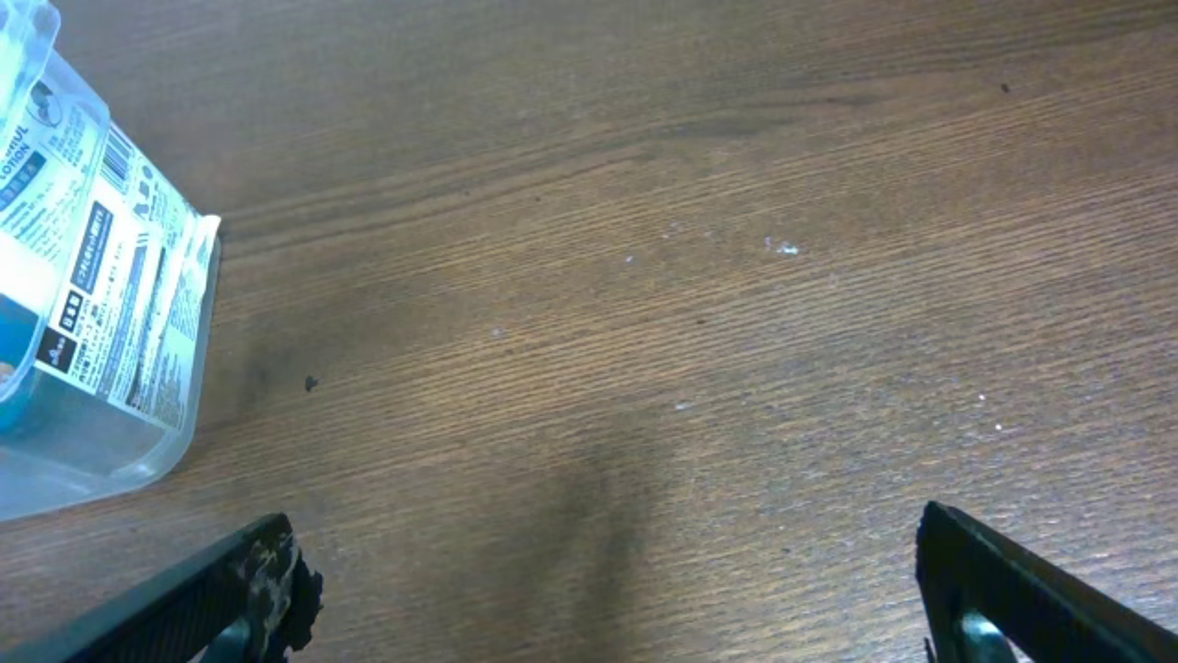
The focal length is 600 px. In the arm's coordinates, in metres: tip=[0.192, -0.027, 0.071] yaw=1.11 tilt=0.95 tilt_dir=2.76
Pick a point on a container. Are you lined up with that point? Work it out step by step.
Container: pixel (107, 242)
Where the gripper would land, going straight down: (616, 601)
Error right in the picture ≈ -0.148 m
Error up in the picture ≈ 0.094 m
Picture right, in the arm's axes = (cos(yaw), sin(yaw)) = (cos(1.11), sin(1.11)) = (0.445, 0.896)
Picture up, in the arm's axes = (-sin(yaw), cos(yaw)) = (-0.896, 0.445)
Move = error right × picture right + error up × picture up = -0.148 × (0.445, 0.896) + 0.094 × (-0.896, 0.445) = (-0.150, -0.091) m
Target = tip + move = (0.192, -0.027) + (-0.150, -0.091) = (0.042, -0.118) m
Length of the move = √((-0.150)² + (-0.091)²) = 0.175 m
Lined up (within 0.02 m)? 0.175 ≥ 0.02, so no
